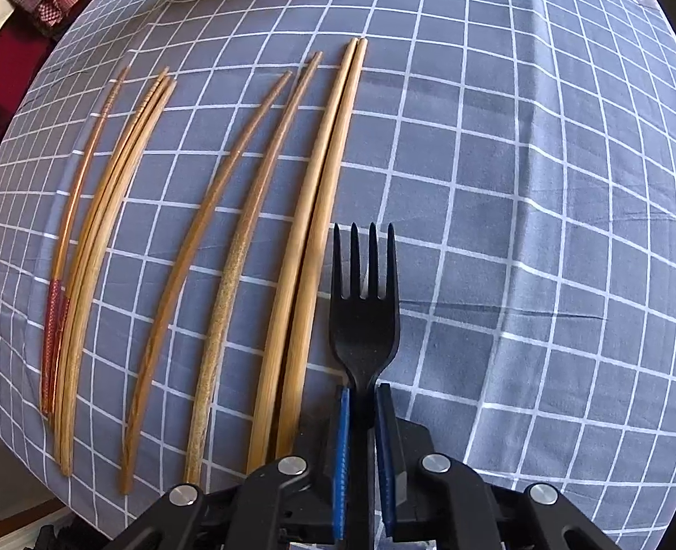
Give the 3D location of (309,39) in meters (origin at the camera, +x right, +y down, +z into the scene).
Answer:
(-0.016, -0.119, 0.146)

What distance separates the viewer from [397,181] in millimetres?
128

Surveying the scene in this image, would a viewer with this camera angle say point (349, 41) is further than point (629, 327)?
Yes

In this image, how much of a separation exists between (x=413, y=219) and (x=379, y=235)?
0.014 m

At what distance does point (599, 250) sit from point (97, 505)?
0.908ft

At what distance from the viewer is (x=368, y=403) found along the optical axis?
10.8cm

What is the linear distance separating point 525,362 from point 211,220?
0.135 metres

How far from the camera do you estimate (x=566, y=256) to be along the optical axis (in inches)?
4.48

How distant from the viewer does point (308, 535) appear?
5.9 cm

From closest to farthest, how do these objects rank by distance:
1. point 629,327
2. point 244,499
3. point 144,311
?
point 244,499 → point 629,327 → point 144,311

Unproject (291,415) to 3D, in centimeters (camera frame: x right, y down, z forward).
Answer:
(-1.7, 5.0, 11.7)

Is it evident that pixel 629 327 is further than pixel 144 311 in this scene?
No

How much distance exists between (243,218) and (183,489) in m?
0.098

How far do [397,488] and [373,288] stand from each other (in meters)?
0.065

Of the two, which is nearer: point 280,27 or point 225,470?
point 225,470

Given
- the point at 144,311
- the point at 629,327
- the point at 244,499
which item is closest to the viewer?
the point at 244,499

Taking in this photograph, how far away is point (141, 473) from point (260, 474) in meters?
0.104

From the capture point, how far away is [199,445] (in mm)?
122

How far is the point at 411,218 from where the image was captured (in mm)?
125

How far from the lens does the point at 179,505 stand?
2.25 inches

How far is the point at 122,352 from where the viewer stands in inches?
5.31

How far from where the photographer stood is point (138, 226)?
0.143 m

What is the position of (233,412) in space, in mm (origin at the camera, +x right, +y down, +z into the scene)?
(-41, 52, 123)
